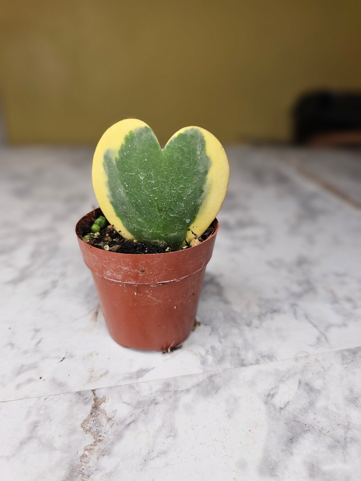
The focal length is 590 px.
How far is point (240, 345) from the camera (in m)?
0.280
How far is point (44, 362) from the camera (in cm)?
26.8
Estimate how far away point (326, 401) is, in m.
0.251
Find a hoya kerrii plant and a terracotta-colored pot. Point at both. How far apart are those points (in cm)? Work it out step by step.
Hoya kerrii plant: pixel (158, 183), depth ≈ 25.6 cm
Terracotta-colored pot: pixel (148, 290), depth ≈ 25.6 cm
Difference across the image ≈ 4.7 cm
Depth difference = 25.6 - 25.6 = 0.0 cm
Straight-line distance = √(difference across the image² + depth difference²) = √(4.7² + 0.0²) = 4.7 cm
